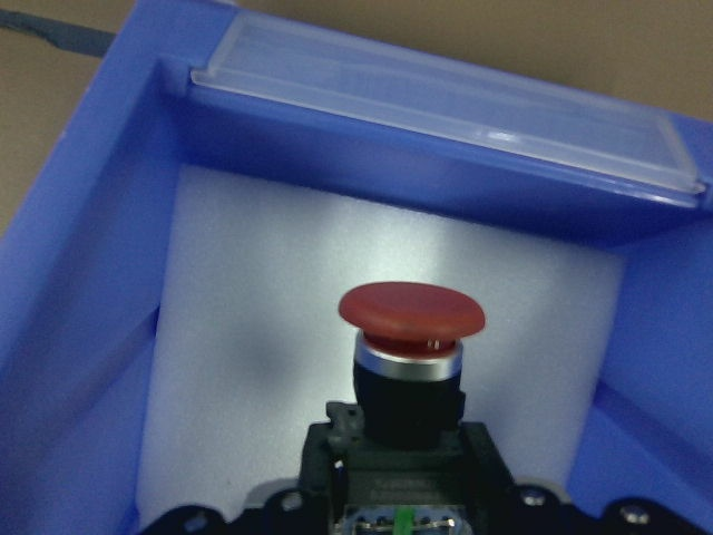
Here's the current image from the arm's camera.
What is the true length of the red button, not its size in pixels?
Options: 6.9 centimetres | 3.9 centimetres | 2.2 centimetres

3.9 centimetres

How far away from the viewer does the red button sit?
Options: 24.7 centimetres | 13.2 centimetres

13.2 centimetres

